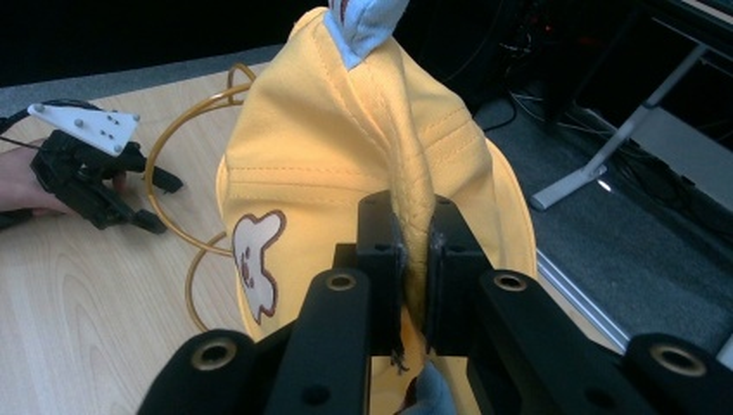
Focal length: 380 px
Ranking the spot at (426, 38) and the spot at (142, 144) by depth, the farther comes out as the spot at (426, 38).
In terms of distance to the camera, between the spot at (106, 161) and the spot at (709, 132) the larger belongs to the spot at (709, 132).
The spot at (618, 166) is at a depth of 1.74 m.
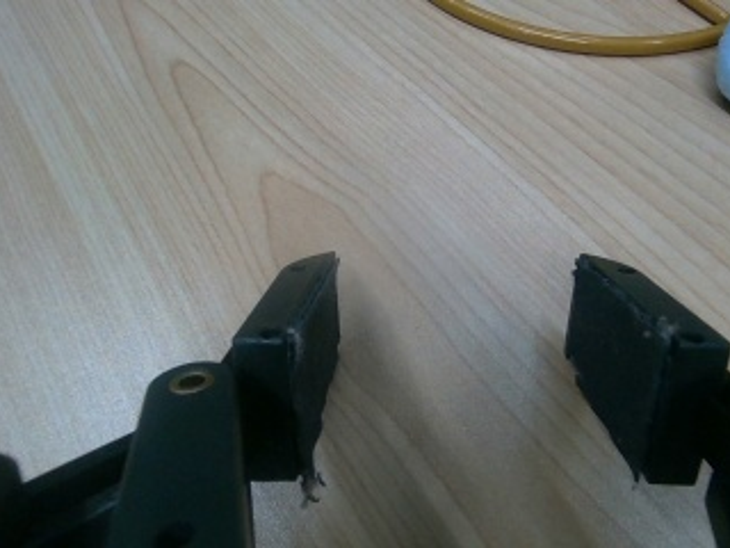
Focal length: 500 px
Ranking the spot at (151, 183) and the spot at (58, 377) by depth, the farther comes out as the spot at (151, 183).
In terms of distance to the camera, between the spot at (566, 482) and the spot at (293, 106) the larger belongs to the spot at (293, 106).
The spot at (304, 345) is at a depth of 0.07 m.
